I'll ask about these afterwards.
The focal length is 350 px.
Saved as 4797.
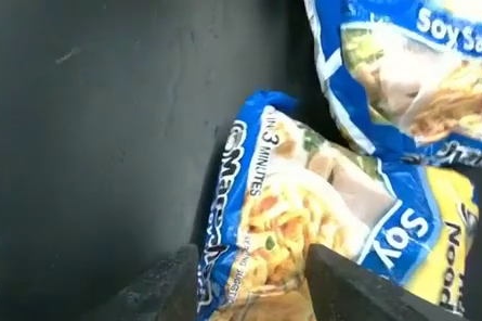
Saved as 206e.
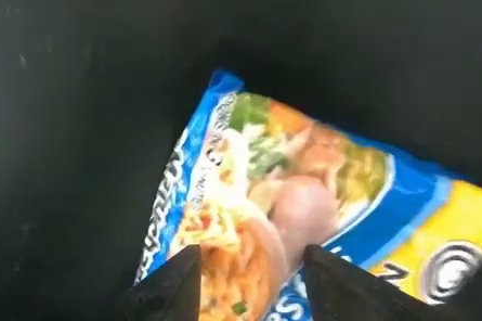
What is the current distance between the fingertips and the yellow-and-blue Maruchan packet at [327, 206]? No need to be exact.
~1 inch.

